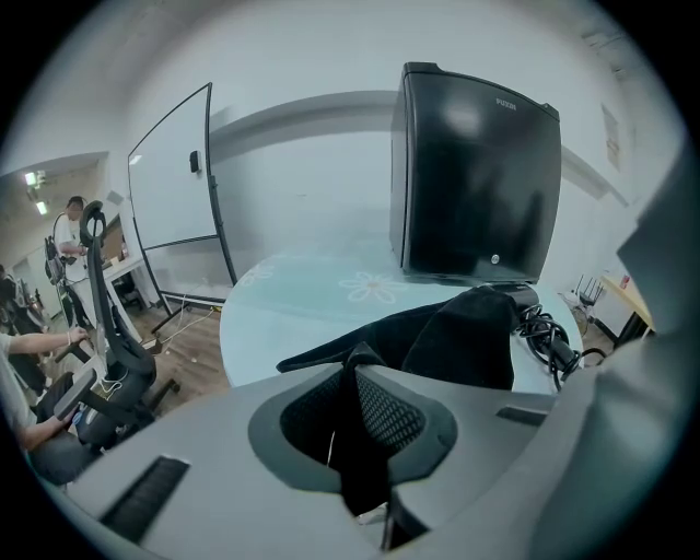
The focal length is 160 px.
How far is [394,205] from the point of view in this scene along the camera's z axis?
0.512m

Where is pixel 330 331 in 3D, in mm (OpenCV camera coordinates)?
(-30, 82, 250)

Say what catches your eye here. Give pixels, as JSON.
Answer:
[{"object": "whiteboard", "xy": [174, 174]}, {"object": "bag", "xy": [465, 341]}, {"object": "hair dryer", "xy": [524, 294]}]

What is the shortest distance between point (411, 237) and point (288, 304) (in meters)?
0.288

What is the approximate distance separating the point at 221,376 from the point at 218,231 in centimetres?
90.6

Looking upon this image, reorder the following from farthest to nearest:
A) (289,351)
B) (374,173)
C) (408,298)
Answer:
(374,173) → (408,298) → (289,351)

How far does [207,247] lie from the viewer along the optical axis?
1.118 m

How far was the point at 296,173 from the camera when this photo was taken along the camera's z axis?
33.39 inches

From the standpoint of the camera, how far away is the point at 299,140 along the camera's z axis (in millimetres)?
761

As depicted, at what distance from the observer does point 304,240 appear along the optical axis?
3.365 ft

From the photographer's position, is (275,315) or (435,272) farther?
(435,272)

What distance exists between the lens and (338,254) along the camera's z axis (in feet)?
1.890

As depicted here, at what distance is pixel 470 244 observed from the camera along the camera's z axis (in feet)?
0.985

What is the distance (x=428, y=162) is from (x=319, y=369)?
0.357 m

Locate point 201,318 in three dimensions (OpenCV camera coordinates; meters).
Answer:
(-1.488, 0.394, 1.300)

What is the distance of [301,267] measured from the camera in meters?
0.485

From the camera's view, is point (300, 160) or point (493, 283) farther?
point (300, 160)

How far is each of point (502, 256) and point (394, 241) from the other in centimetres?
31.3
